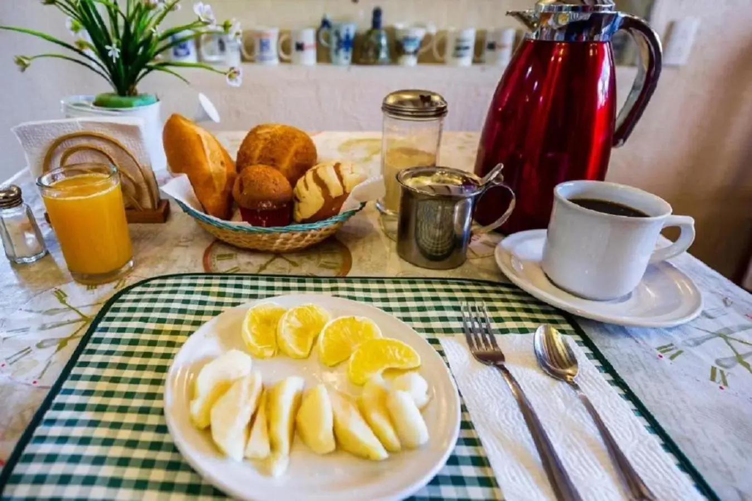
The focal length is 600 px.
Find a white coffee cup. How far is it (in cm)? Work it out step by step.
Position in the image: (607, 240)
Edges: (543, 253), (693, 220)
Apparent size = sqrt((693 - 543)^2 + (253 - 220)^2) = 154 px
Real size ≈ 12.2 cm
Depth = focal length * real size / apparent size = 600 * 12.2 / 154 = 47.5 cm
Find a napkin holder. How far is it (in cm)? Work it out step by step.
Position in the image: (125, 167)
Edges: (59, 137), (169, 212)
Apparent size = sqrt((169 - 59)^2 + (212 - 137)^2) = 133 px
Real size ≈ 12.6 cm
Depth = focal length * real size / apparent size = 600 * 12.6 / 133 = 56.8 cm
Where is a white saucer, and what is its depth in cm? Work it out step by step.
Position in the image: (629, 309)
Edges: (497, 261), (698, 312)
Apparent size = sqrt((698 - 497)^2 + (312 - 261)^2) = 207 px
Real size ≈ 17.2 cm
Depth = focal length * real size / apparent size = 600 * 17.2 / 207 = 49.9 cm
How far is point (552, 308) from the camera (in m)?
0.490
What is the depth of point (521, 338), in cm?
44.9
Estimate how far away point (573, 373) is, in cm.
41.5
